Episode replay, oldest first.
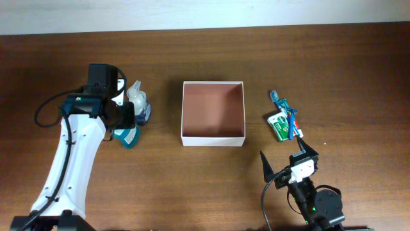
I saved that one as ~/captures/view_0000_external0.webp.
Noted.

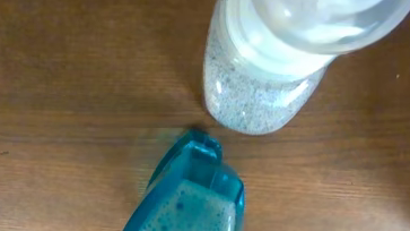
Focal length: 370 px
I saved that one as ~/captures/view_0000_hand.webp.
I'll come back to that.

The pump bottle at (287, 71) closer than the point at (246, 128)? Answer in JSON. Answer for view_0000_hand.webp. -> {"value": true}
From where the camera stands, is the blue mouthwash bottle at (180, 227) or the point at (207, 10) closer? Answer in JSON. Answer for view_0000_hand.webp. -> {"value": "blue mouthwash bottle at (180, 227)"}
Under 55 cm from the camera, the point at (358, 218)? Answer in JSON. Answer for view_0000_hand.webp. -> {"value": true}
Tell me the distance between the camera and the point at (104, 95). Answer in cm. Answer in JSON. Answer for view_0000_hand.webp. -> {"value_cm": 24.1}
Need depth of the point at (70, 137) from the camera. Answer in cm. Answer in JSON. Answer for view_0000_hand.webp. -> {"value_cm": 24.1}
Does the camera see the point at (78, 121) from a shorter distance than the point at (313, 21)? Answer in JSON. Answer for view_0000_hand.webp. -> {"value": false}
